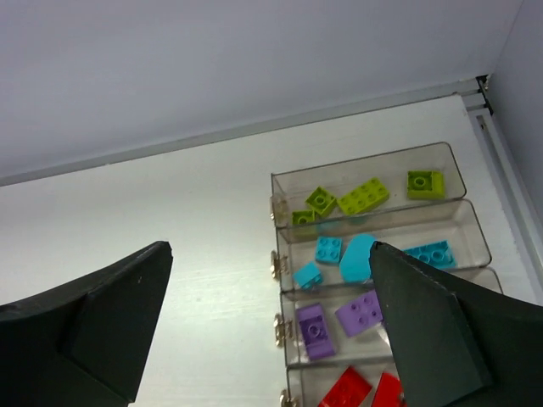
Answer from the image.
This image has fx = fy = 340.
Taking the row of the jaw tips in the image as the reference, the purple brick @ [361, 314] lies below it.
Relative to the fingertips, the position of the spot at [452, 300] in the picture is lower.
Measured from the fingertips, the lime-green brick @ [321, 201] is 332 mm away.
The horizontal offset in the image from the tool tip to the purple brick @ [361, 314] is 103 mm to the right.
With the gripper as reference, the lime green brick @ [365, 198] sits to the right.
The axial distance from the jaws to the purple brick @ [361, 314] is 68 mm.
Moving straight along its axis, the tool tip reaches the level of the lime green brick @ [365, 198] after 217 mm.
